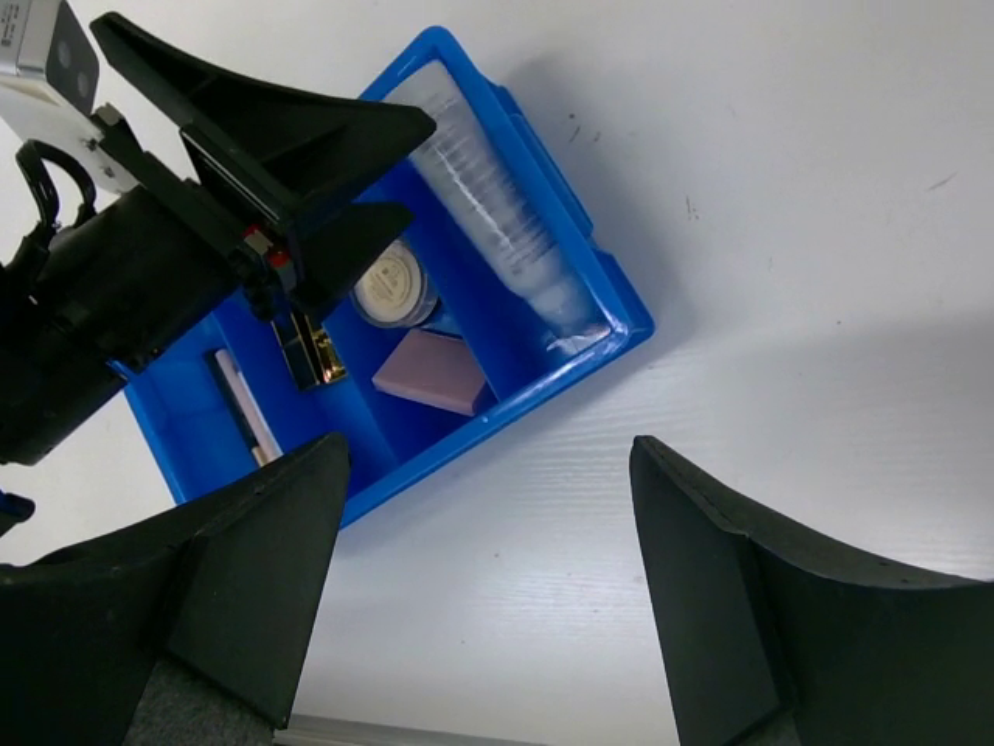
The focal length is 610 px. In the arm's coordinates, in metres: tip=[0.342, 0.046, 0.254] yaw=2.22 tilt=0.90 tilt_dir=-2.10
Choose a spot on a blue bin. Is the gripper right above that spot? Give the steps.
Blue bin: at (401, 439)
Where the gripper would land: (677, 379)
Offset right in the picture ≈ -0.160 m
Offset up in the picture ≈ -0.039 m
Picture right, in the arm's axes = (cos(yaw), sin(yaw)) = (cos(2.22), sin(2.22)) = (-0.605, 0.797)
Picture up, in the arm's axes = (-sin(yaw), cos(yaw)) = (-0.797, -0.605)
Move = offset right · picture right + offset up · picture up = -0.160 · (-0.605, 0.797) + (-0.039) · (-0.797, -0.605) = (0.128, -0.104) m
Goal = tip + move = (0.342, 0.046) + (0.128, -0.104) = (0.470, -0.058) m
Length of the move = √(0.128² + (-0.104)²) = 0.165 m
Lined up (within 0.02 m)? 0.165 ≥ 0.02, so no
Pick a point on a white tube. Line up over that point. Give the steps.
White tube: at (457, 162)
Where the gripper would land: (677, 379)
Offset right in the picture ≈ -0.096 m
Offset up in the picture ≈ 0.115 m
Picture right, in the arm's axes = (cos(yaw), sin(yaw)) = (cos(2.22), sin(2.22)) = (-0.605, 0.797)
Picture up, in the arm's axes = (-sin(yaw), cos(yaw)) = (-0.797, -0.605)
Move = offset right · picture right + offset up · picture up = -0.096 · (-0.605, 0.797) + 0.115 · (-0.797, -0.605) = (-0.034, -0.146) m
Goal = tip + move = (0.342, 0.046) + (-0.034, -0.146) = (0.308, -0.100) m
Length of the move = √((-0.034)² + (-0.146)²) = 0.150 m
Lined up before the move (within 0.02 m)? 0.150 ≥ 0.02, so no
